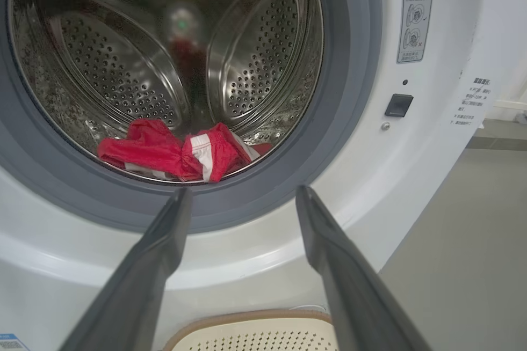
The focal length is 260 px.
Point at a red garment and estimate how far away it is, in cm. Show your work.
Position in the image: (213, 153)
Edges: (99, 145), (260, 156)
Span in pixels = sqrt((260 - 99)**2 + (156 - 145)**2) = 161 px
Actual span ~ 20.8 cm
Depth = focal length * actual span / span in pixels = 260 * 20.8 / 161 = 33.6 cm
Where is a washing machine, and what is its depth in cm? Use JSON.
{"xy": [347, 60], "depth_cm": 22.5}
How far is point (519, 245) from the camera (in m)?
0.822
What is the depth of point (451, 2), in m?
0.201
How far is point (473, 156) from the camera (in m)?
1.308
